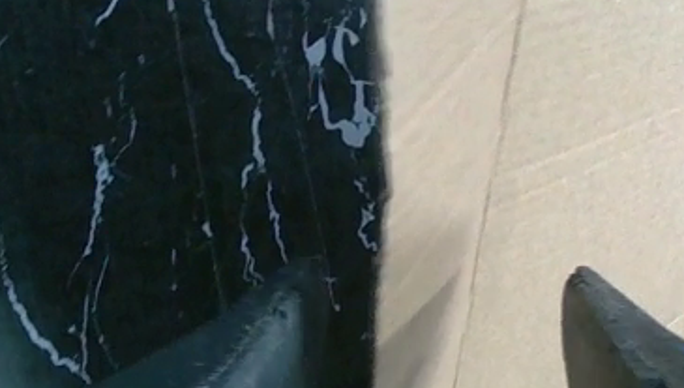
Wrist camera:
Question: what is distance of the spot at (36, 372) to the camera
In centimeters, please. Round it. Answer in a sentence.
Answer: Looking through the camera, the spot at (36, 372) is about 21 cm away.

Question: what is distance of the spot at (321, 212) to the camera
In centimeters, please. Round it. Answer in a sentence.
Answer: Looking through the camera, the spot at (321, 212) is about 27 cm away.

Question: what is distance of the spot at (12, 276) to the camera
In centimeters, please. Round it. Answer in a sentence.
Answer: Looking through the camera, the spot at (12, 276) is about 20 cm away.

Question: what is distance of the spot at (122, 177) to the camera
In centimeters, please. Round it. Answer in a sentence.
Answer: Looking through the camera, the spot at (122, 177) is about 22 cm away.

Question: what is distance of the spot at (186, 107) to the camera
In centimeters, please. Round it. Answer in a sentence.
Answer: Looking through the camera, the spot at (186, 107) is about 23 cm away.

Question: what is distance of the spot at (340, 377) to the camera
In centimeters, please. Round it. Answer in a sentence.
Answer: Looking through the camera, the spot at (340, 377) is about 28 cm away.

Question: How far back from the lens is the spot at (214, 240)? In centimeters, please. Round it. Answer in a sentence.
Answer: The depth of the spot at (214, 240) is 24 cm.

